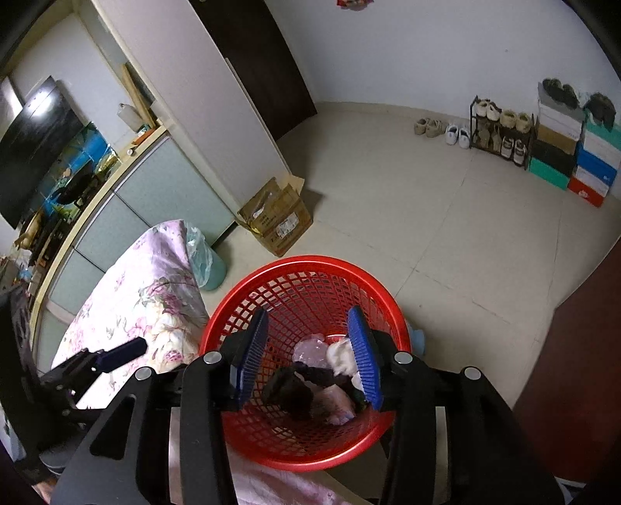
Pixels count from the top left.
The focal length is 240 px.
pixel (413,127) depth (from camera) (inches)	55.6
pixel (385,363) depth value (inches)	3.1
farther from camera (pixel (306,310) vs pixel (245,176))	pixel (245,176)
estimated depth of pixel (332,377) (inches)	10.5
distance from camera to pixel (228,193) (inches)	40.2
